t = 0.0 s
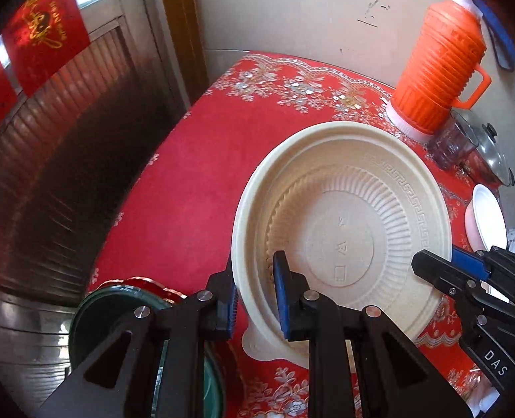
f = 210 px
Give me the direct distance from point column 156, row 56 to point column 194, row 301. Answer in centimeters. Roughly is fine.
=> 60
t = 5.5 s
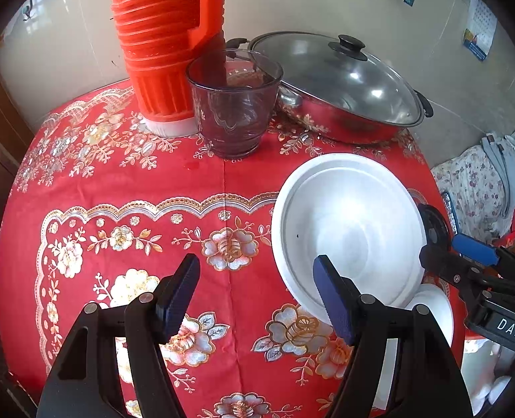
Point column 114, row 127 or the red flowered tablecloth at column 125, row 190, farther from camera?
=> point column 114, row 127
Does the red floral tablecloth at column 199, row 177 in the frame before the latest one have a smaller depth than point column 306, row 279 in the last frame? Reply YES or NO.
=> NO
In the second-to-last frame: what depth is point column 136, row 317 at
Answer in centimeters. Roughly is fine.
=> 6
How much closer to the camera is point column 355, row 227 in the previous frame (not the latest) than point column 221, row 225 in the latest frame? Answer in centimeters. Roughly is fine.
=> 6
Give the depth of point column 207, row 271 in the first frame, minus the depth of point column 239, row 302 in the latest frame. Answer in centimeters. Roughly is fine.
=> 5
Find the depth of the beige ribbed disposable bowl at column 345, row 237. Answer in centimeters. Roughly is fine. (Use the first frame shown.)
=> 14
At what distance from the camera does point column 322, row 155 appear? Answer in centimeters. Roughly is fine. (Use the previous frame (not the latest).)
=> 12
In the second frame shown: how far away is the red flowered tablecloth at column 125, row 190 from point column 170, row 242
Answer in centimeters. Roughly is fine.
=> 9
